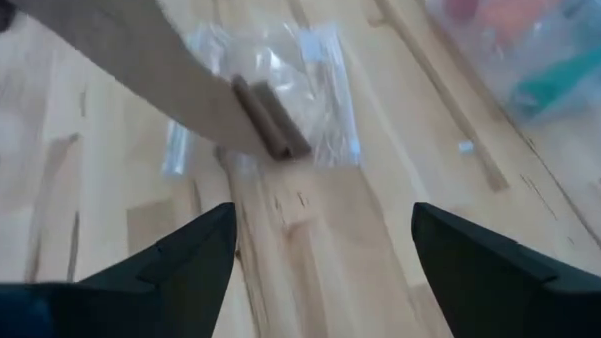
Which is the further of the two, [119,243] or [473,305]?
[119,243]

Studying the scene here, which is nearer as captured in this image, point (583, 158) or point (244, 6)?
point (583, 158)

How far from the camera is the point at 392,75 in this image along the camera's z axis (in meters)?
0.369

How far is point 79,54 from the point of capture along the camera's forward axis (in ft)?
1.321

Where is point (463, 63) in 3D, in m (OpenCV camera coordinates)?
(0.189, -0.122, 0.374)

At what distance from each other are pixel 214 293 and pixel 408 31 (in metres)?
0.407

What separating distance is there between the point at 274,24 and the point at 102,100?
226 mm

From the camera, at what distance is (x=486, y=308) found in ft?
0.241

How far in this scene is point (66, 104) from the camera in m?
0.365

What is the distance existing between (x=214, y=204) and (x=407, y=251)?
0.581ft

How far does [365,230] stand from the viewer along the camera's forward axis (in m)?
0.288

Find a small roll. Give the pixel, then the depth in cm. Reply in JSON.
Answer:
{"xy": [269, 121], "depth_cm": 32.3}

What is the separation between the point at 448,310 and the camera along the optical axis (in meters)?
0.089

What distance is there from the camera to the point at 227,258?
0.093 metres

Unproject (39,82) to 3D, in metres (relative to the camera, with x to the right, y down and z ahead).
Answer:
(-0.313, -0.104, 0.382)

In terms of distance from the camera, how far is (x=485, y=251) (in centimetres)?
7.3

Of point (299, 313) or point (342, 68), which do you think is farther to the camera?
point (342, 68)

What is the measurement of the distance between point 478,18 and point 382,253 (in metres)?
0.284

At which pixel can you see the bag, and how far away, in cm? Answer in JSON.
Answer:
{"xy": [299, 86], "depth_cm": 36.5}
